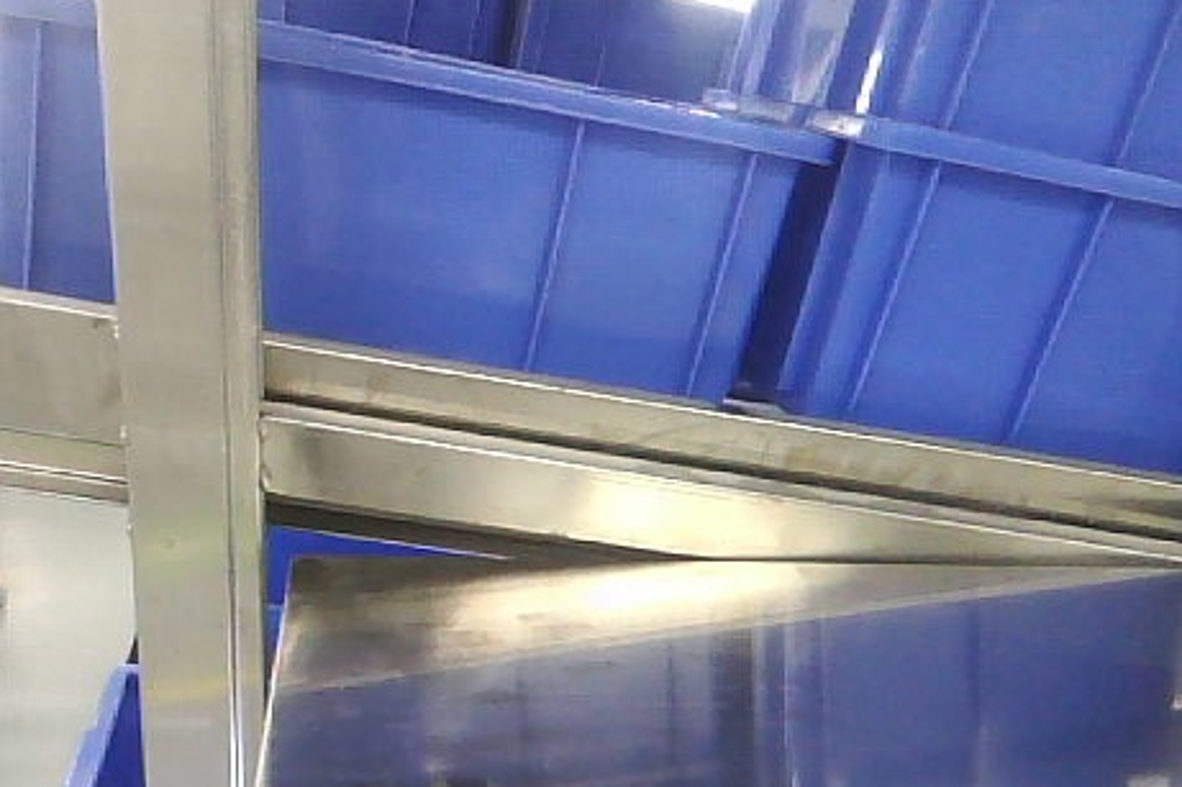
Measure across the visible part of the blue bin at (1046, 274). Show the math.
True size ≈ 14.9 cm
Edges: (1018, 447), (1065, 161)
Size in pixels = √((1065 - 1018)² + (447 - 161)²) = 290 px
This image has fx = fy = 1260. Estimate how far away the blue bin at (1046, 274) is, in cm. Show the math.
Depth = focal length · true size / size in pixels = 1260 · 14.9 / 290 = 64.7 cm
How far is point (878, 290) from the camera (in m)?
0.681
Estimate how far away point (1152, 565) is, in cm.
64.8
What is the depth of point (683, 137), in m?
0.660
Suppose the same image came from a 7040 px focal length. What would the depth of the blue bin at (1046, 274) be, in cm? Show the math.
Depth = focal length · true size / size in pixels = 7040 · 14.9 / 290 = 361.7 cm
